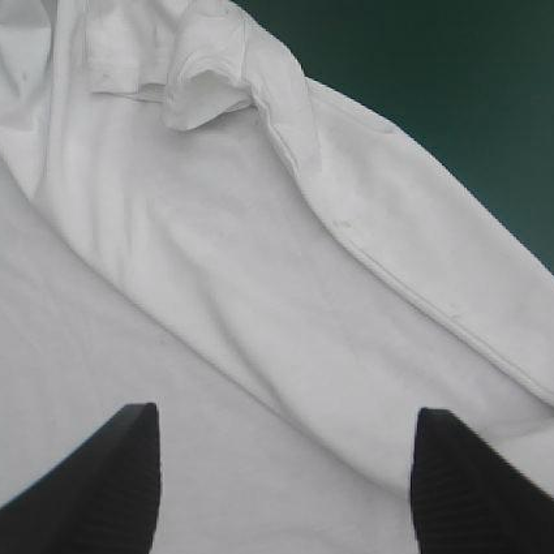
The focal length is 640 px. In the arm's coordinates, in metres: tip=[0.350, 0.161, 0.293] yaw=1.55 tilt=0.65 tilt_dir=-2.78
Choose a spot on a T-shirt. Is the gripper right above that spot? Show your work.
T-shirt: pixel (190, 327)
Going straight down, the gripper lands at: (390, 443)
Offset right in the picture: about -0.107 m
Offset up in the picture: about 0.059 m
Picture right, in the arm's axes = (cos(yaw), sin(yaw)) = (cos(1.55), sin(1.55)) = (0.021, 1.000)
Picture up, in the arm's axes = (-sin(yaw), cos(yaw)) = (-1.000, 0.021)
Move = offset right * picture right + offset up * picture up = -0.107 * (0.021, 1.000) + 0.059 * (-1.000, 0.021) = (-0.061, -0.106) m
Goal = tip + move = (0.350, 0.161) + (-0.061, -0.106) = (0.289, 0.055) m
Distance to move = sqrt((-0.061)^2 + (-0.106)^2) = 0.122 m
Lined up (within 0.02 m)? 0.122 >= 0.02, so no
